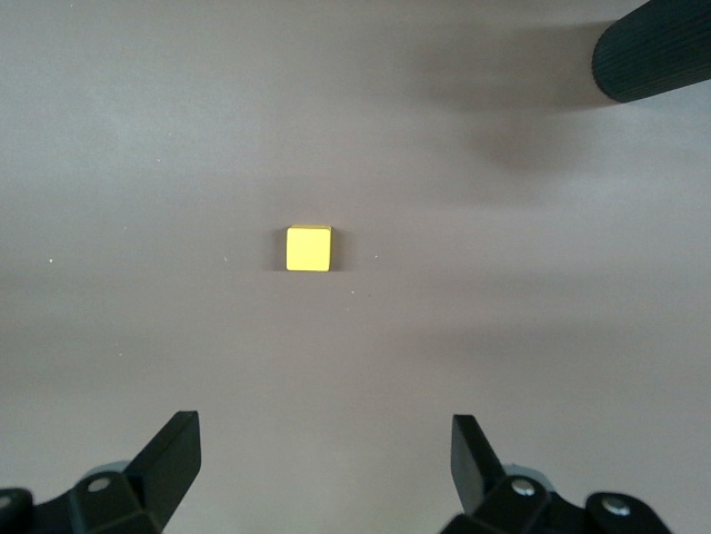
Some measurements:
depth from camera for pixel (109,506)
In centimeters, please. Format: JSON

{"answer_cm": 9.8}

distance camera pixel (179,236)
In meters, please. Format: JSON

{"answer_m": 0.541}

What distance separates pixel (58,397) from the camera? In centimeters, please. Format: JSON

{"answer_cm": 57.8}

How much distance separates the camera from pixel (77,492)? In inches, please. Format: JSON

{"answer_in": 4.1}

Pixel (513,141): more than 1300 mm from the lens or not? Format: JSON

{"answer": false}

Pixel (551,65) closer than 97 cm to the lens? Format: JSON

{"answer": true}

